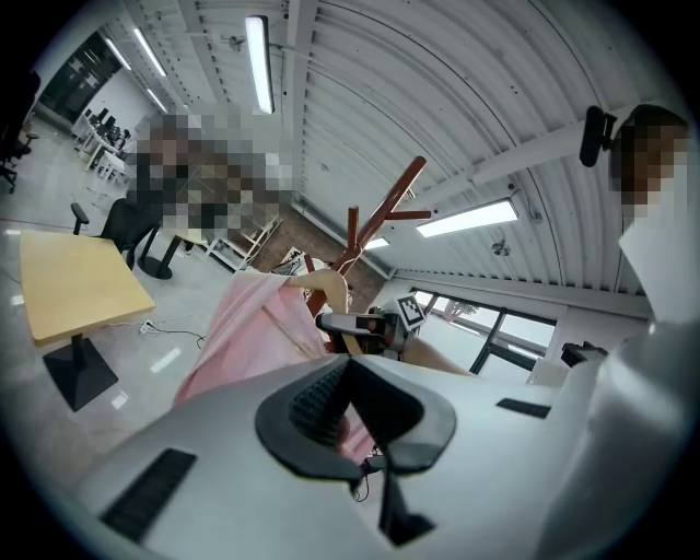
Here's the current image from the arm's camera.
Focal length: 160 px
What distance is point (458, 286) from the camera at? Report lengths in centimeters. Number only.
306.7
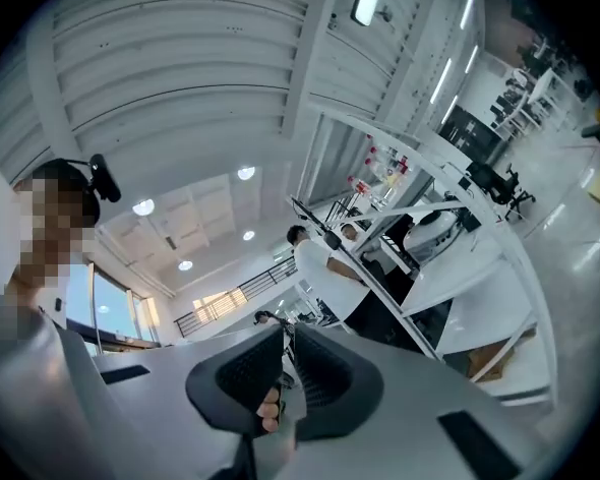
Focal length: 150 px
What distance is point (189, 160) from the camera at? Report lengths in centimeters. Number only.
98.0
